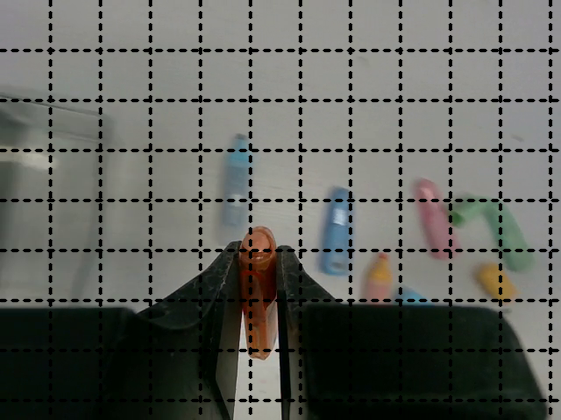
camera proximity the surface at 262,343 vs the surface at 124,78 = The surface at 262,343.
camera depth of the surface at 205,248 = 31.5 cm.
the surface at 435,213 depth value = 35.3 cm.
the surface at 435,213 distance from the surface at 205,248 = 23.4 cm.
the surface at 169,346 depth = 4.8 cm.
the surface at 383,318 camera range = 3.4 cm.
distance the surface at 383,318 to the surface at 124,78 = 33.2 cm.
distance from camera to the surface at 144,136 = 30.5 cm.
